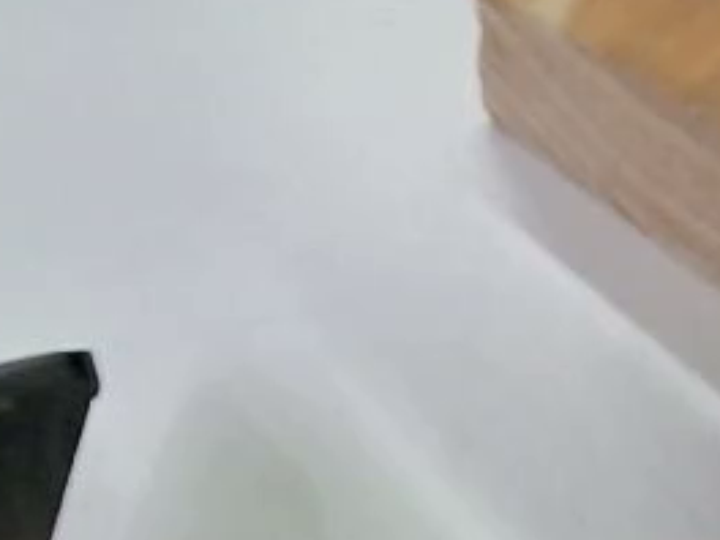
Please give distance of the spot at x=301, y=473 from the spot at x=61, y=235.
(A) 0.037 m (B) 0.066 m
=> (B) 0.066 m
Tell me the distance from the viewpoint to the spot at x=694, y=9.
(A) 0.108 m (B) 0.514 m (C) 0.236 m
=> (A) 0.108 m
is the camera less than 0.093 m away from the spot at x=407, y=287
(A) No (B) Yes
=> (A) No
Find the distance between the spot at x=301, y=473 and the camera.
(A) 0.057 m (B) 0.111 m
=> (B) 0.111 m
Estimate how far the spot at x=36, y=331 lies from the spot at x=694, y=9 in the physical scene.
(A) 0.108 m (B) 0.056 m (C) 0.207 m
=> (A) 0.108 m
